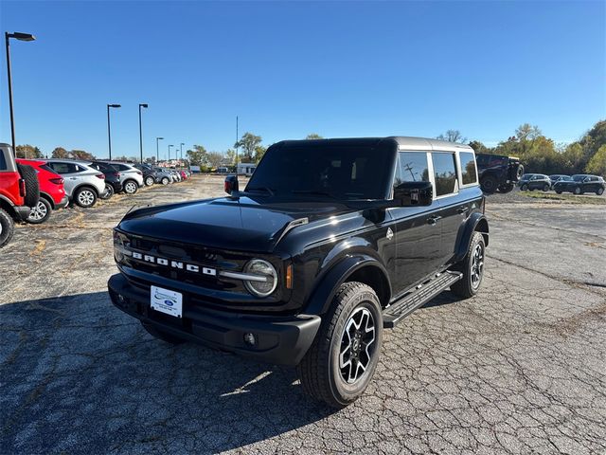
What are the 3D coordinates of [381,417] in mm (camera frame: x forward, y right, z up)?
(2689, 530, -1288)

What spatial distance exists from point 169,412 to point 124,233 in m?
1.31

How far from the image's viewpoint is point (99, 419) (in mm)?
2588

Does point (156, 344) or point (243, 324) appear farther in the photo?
point (156, 344)

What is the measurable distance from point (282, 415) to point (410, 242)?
184cm

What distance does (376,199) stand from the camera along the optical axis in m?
3.40

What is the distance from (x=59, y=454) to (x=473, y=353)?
327 centimetres

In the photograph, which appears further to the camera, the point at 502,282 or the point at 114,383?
the point at 502,282

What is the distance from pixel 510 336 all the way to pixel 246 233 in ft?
10.2

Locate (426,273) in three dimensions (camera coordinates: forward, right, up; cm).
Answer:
(407, 127, -47)

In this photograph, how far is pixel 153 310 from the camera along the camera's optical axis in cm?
273

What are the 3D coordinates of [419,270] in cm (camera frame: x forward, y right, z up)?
(388, 114, -42)

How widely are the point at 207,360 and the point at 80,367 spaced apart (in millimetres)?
1027

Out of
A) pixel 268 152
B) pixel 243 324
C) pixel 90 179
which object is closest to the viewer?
pixel 243 324

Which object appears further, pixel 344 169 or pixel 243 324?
pixel 344 169

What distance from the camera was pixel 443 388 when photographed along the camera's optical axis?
305 cm

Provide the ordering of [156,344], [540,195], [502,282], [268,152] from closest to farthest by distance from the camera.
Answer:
[156,344]
[268,152]
[502,282]
[540,195]

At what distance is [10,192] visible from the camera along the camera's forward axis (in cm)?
784

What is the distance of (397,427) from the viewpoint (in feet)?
8.45

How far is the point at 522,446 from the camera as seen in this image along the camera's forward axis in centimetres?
241

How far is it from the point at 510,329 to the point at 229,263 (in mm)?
3325

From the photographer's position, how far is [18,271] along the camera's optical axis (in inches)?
234

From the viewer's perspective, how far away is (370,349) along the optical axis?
2.96 m
